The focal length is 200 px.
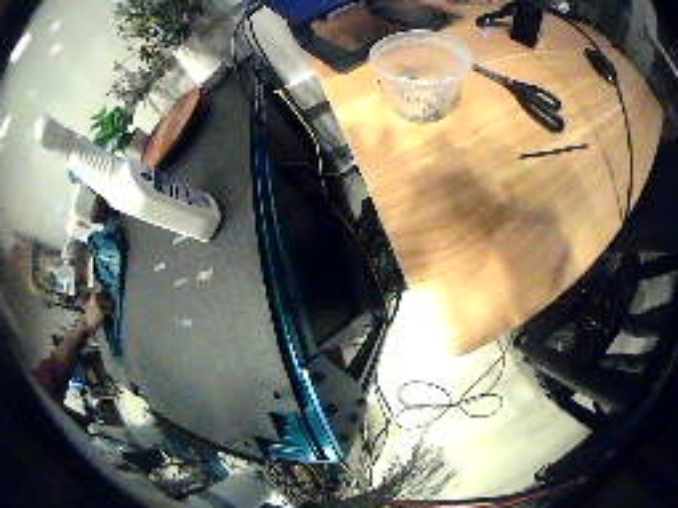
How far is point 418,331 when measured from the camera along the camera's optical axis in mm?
889

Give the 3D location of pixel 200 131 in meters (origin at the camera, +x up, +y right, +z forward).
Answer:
(0.250, -0.319, 0.332)

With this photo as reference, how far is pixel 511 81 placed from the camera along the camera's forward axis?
5.75 inches

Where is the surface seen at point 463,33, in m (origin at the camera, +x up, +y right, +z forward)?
(0.412, 0.254, 0.180)

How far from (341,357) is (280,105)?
3.718 ft

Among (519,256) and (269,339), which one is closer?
(519,256)

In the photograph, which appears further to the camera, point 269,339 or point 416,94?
point 269,339

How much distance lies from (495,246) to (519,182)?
0.262 ft

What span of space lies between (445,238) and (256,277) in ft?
0.677

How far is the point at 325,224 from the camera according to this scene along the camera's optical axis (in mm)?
815

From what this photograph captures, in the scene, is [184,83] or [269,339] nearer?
[269,339]

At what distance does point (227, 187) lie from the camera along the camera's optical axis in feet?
0.868

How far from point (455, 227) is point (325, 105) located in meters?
0.784

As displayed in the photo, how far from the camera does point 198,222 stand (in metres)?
0.220

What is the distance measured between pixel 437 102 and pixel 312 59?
316mm

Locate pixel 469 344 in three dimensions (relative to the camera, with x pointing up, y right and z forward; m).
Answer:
(-0.091, 0.117, 0.161)

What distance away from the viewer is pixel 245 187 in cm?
25.1

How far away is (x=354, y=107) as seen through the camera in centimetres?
22.8

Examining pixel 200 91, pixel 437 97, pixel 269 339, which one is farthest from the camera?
pixel 200 91

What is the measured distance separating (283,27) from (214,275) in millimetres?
681

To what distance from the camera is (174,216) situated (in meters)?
0.187

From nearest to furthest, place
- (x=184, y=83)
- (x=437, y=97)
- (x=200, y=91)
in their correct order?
(x=437, y=97), (x=200, y=91), (x=184, y=83)

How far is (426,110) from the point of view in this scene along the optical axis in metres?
0.170
